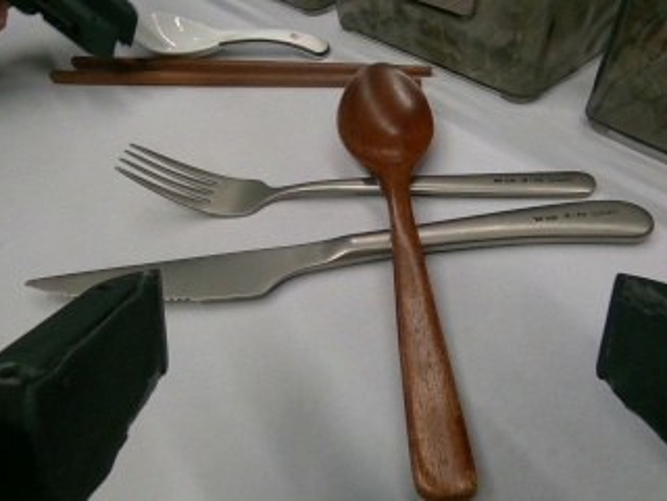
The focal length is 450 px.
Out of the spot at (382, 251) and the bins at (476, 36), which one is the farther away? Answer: The bins at (476, 36).
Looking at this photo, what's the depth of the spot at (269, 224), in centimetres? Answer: Roughly 18.6 centimetres.
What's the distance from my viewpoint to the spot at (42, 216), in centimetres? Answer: Roughly 21.5 centimetres.
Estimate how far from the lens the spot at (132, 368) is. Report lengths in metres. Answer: Roughly 0.073 metres.
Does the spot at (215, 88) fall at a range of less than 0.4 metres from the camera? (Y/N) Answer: Y.
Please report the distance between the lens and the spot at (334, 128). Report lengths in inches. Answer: Roughly 8.8 inches.
